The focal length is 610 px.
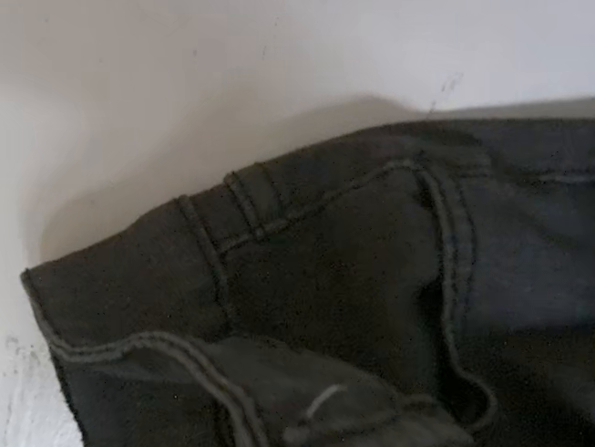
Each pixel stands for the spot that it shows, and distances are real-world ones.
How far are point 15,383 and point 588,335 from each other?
0.173 metres

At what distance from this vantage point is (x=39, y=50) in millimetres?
174

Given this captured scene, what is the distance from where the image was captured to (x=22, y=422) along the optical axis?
7.38 inches

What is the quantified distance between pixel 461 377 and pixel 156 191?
101mm

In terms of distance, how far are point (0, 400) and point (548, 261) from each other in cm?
17.2

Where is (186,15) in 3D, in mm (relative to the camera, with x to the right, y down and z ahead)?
(-33, -55, 178)

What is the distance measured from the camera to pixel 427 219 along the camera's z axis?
0.569 ft

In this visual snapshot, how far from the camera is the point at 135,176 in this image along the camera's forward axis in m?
0.182

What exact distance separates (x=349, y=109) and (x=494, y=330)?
0.071 m

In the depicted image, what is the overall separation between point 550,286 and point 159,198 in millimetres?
113

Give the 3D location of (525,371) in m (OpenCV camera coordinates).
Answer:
(0.061, 0.039, 0.177)

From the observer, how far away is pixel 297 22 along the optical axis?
183mm

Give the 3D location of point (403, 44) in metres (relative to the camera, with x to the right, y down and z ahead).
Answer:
(0.028, -0.046, 0.188)

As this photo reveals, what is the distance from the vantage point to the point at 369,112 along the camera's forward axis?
18.9 cm

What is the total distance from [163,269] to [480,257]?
0.087 meters

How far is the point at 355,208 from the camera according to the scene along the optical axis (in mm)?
175

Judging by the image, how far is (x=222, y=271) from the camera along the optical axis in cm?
17.1

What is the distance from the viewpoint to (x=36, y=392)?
0.187 m
